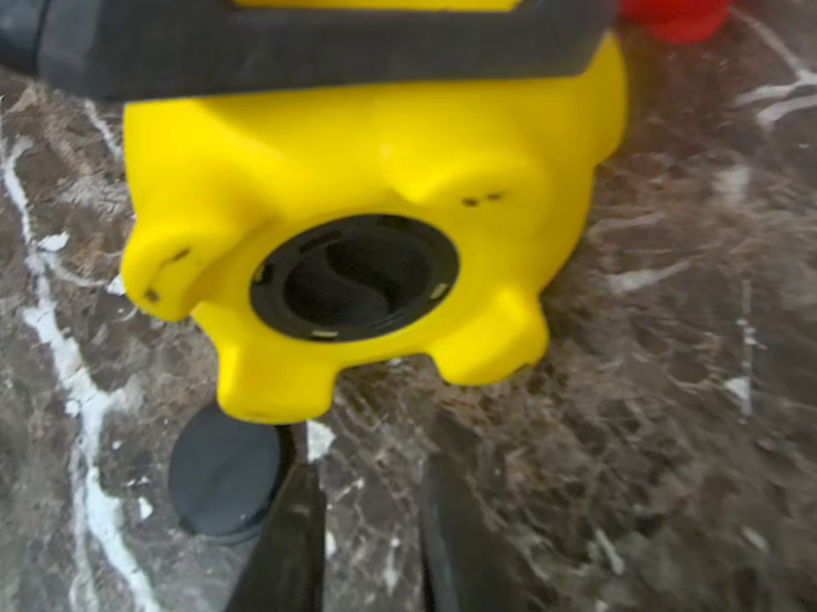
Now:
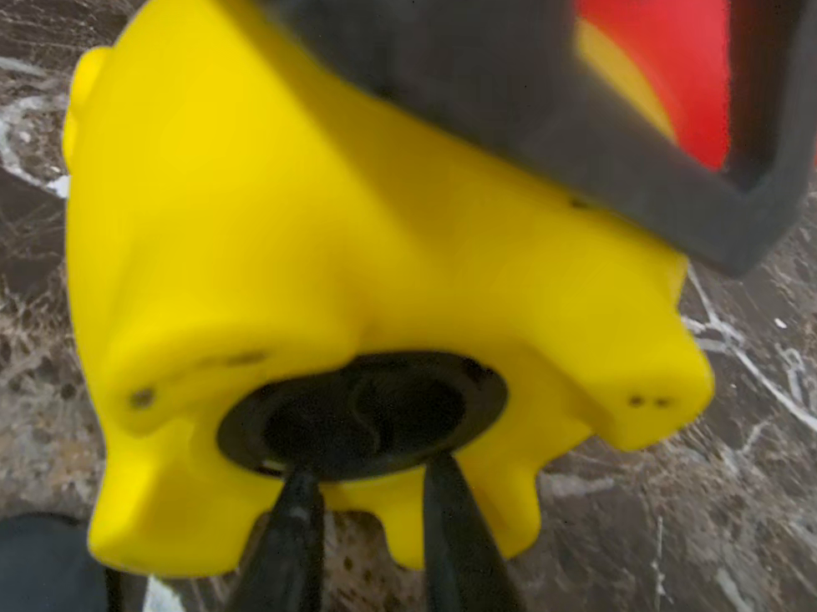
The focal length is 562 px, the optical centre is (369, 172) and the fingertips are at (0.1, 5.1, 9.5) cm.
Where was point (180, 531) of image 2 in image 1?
[278, 387]
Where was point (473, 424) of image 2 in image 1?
[442, 264]
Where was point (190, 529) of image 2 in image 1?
[285, 385]
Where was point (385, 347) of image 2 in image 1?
[302, 226]
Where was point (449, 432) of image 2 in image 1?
[429, 275]
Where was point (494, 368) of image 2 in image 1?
[403, 215]
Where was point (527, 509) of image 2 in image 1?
[519, 317]
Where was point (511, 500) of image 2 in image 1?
[503, 313]
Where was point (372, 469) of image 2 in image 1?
[396, 320]
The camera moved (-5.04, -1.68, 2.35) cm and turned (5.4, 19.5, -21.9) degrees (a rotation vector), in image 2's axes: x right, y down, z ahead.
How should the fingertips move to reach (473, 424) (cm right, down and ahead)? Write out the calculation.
In image 1: (442, 264)
Lens distortion: small
With the camera's turn undone = (442, 264) rotated by (-5.4, -19.5, 21.9) degrees = (200, 306)
Parallax in x = 200 - 473 = -273 px
Pixels from centre = 200 - 369 = -169 px
Depth = (focal length × move right - pixels from centre × move ahead) / parallax = (562 × (-5.04) - (-169) × 2.35) / (-273) = (-2832.48 - (-397.15)) / (-273) = -2435.33 / (-273) = 8.9 cm
Right of the camera ≈ 1.6 cm
Down from the camera ≈ 3.7 cm
From the fingertips = (right, down, depth) - fingertips = (1.6, 3.7, 8.9) - (0.1, 5.1, 9.5) = (1.5, -1.4, -0.6) cm
Would closing now pinch that exact spot? maybe
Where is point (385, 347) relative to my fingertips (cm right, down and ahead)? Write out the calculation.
In image 1: (302, 226)
Lens distortion: small
With the camera's turn undone = (302, 226) rotated by (-5.4, -19.5, 21.9) degrees = (65, 216)
Parallax in x = 65 - 385 = -320 px
Pixels from centre = 65 - 369 = -304 px
Depth = (focal length × move right - pixels from centre × move ahead) / parallax = (562 × (-5.04) - (-304) × 2.35) / (-320) = (-2832.48 - (-714.4)) / (-320) = -2118.08 / (-320) = 6.6 cm
Right of the camera ≈ 0.2 cm
Down from the camera ≈ 1.9 cm
From the fingertips = (right, down, depth) - fingertips = (0.2, 1.9, 6.6) - (0.1, 5.1, 9.5) = (0.1, -3.2, -2.9) cm
Would closing now pinch that exact spot? no
